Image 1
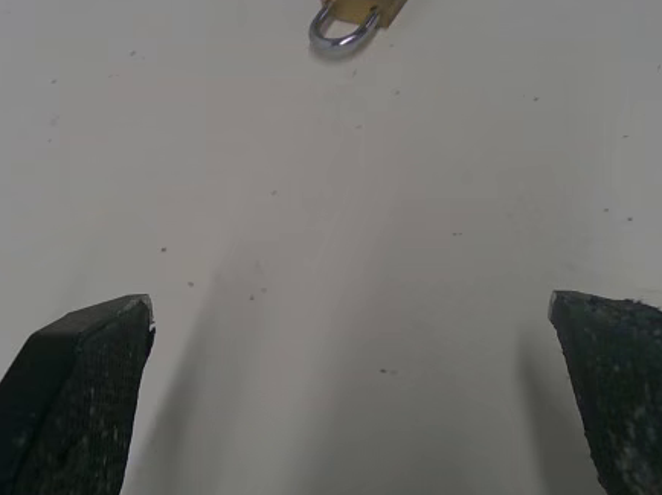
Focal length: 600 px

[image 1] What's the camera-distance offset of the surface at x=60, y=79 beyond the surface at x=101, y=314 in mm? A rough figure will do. ~112 mm.
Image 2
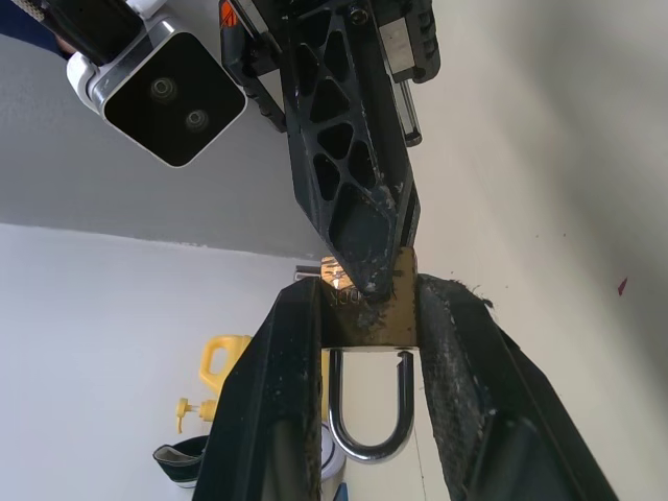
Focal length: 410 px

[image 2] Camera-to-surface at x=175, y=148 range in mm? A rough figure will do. ~147 mm.
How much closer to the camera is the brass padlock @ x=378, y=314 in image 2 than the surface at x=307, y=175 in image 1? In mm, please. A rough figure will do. 65 mm.
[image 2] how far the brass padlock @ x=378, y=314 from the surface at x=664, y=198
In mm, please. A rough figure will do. ~119 mm.
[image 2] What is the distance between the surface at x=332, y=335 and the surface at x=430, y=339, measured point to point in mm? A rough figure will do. ~23 mm.
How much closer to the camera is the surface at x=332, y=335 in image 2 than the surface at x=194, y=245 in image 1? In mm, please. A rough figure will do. 58 mm.
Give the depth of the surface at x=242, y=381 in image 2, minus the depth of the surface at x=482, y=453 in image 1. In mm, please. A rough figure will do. -48 mm.
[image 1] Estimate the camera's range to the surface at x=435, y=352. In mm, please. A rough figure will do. ~126 mm.
